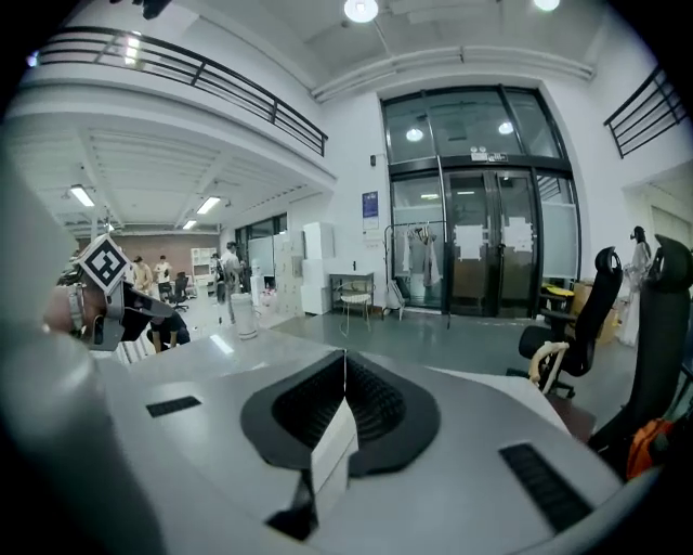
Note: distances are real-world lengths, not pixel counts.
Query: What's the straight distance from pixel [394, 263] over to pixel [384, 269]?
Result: 294 mm
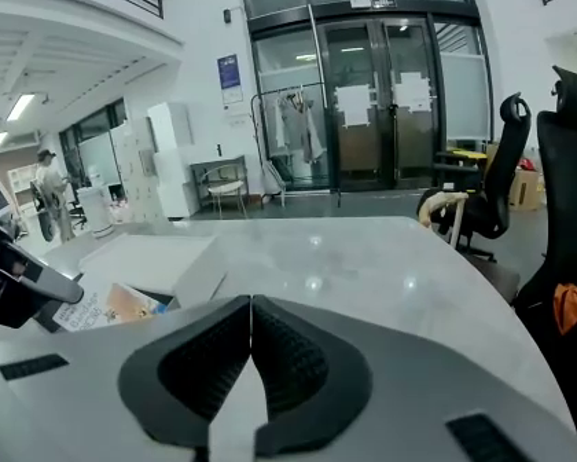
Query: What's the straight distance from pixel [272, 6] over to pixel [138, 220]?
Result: 3984 mm
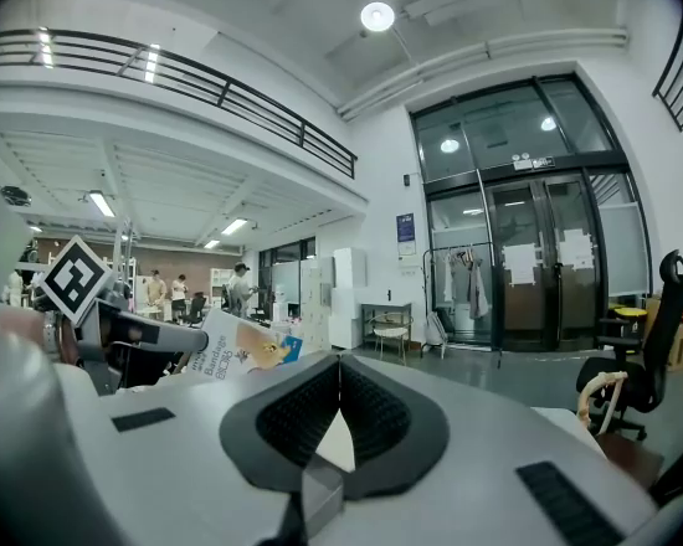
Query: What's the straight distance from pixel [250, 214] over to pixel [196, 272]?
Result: 3145 mm
